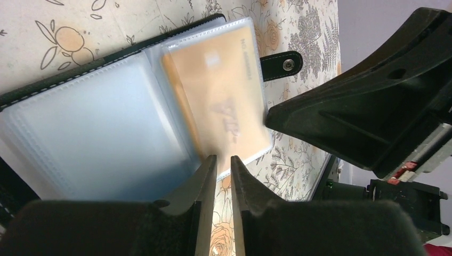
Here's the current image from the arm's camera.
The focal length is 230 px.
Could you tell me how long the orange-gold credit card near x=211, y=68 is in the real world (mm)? roughly 86 millimeters
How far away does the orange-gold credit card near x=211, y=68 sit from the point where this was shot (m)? roughly 0.132 meters
